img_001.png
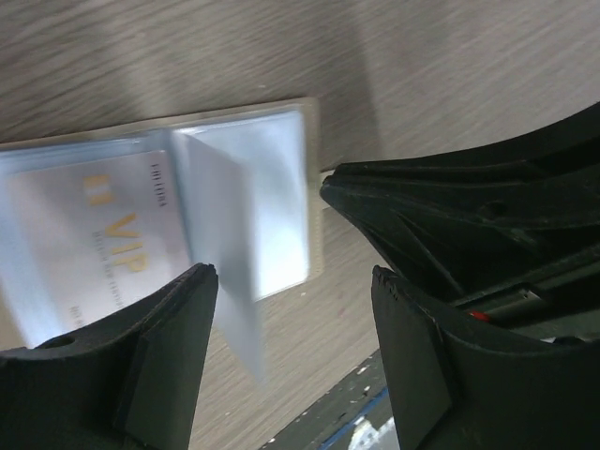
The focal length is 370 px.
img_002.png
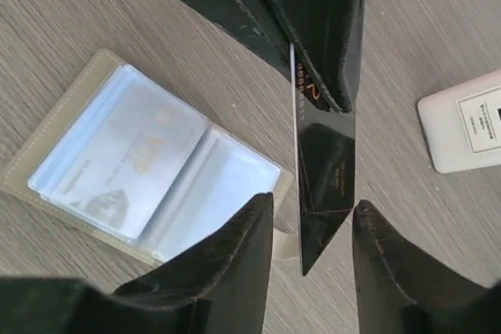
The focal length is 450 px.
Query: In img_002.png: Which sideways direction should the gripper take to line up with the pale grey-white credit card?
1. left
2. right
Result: 1
